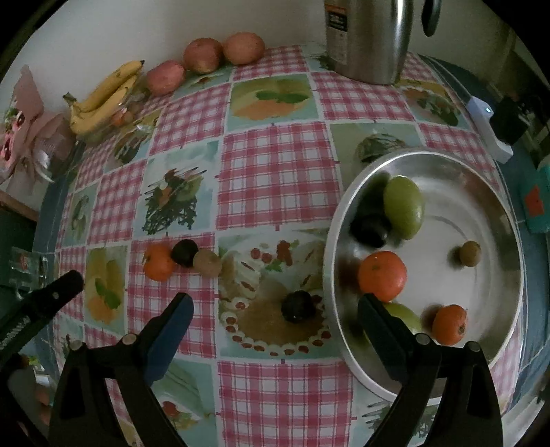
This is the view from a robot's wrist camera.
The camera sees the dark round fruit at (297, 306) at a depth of 0.153 m.
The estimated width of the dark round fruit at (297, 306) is 0.026 m.
